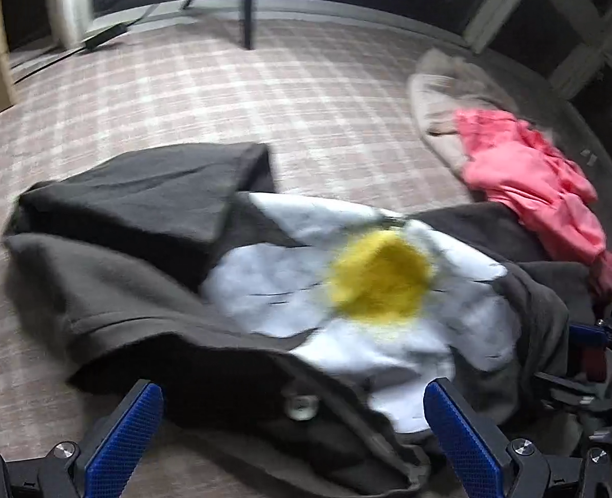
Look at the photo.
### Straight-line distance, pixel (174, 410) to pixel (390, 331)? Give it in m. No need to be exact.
0.14

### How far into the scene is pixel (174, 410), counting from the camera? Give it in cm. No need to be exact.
14

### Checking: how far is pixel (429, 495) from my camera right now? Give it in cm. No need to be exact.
15

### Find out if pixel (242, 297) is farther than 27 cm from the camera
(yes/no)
No.

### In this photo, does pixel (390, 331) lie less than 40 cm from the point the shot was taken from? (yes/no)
Yes.

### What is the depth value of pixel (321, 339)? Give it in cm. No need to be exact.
18

